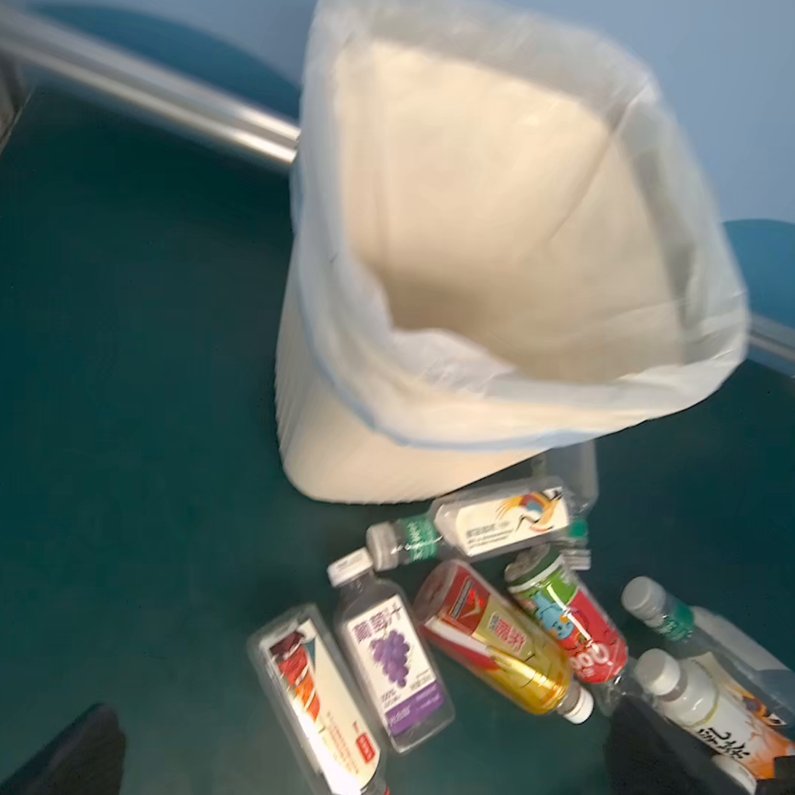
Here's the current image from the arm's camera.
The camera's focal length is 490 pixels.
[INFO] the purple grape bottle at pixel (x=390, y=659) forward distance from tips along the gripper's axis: 220 millimeters
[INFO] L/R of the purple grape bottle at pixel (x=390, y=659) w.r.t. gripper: right
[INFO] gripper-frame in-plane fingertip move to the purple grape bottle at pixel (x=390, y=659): 21 millimeters to the right, 269 millimeters down
